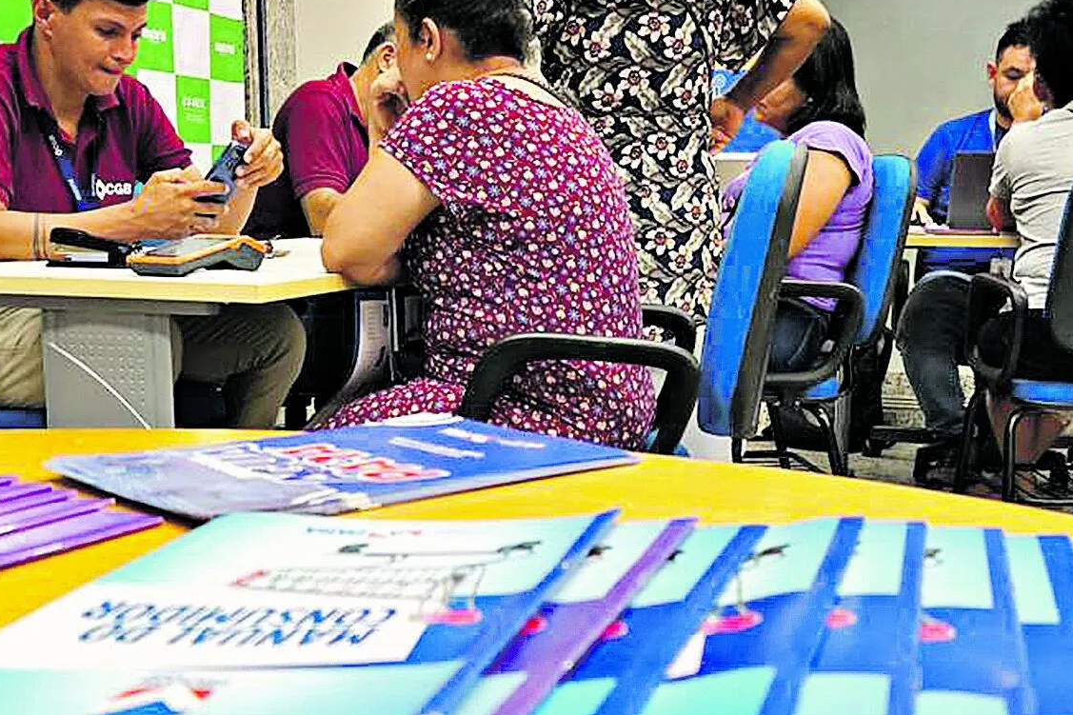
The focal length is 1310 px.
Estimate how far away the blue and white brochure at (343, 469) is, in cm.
82.9
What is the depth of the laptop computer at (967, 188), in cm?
446.1
